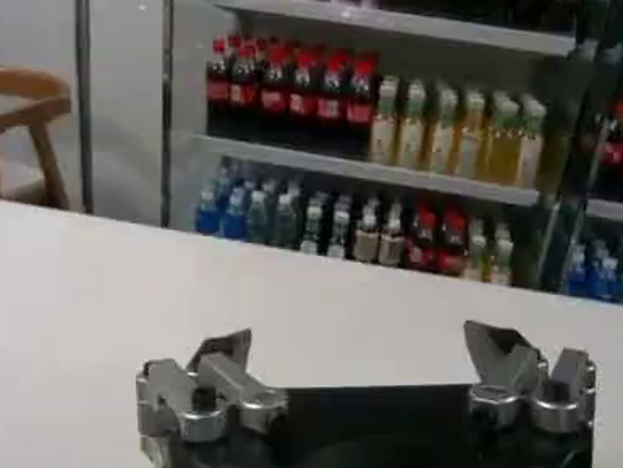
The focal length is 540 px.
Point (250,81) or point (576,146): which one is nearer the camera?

Point (576,146)

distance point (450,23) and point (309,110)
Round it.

0.39m

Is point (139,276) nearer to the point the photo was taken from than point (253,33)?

Yes

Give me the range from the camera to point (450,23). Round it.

1.18m

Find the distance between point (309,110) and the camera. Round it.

1.32m

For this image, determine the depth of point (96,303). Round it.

0.51m

